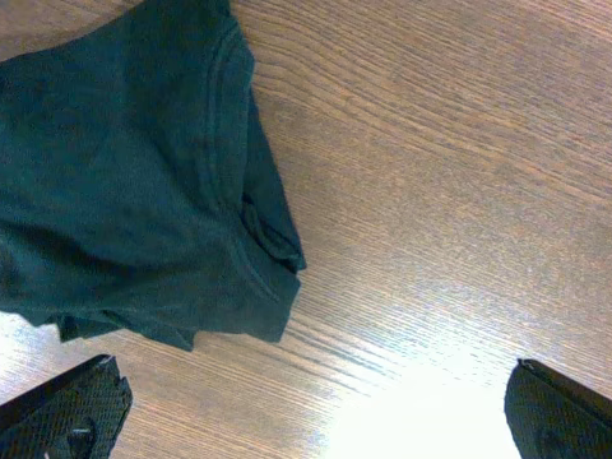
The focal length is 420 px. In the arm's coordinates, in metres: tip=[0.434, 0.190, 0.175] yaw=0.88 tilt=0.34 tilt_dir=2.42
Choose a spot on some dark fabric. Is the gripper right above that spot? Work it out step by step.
Dark fabric: at (117, 172)
Where the gripper would land: (313, 256)
Gap right in the image ≈ -0.121 m
Gap up in the image ≈ 0.054 m
Image right, in the arm's axes = (cos(yaw), sin(yaw)) = (cos(0.88), sin(0.88)) = (0.637, 0.771)
Image up, in the arm's axes = (-sin(yaw), cos(yaw)) = (-0.771, 0.637)
Move = gap right × image right + gap up × image up = -0.121 × (0.637, 0.771) + 0.054 × (-0.771, 0.637) = (-0.119, -0.059) m
Target = tip + move = (0.434, 0.190) + (-0.119, -0.059) = (0.315, 0.131) m
Distance to move = √((-0.119)² + (-0.059)²) = 0.133 m
Lined up (within 0.02 m)? 0.133 ≥ 0.02, so no
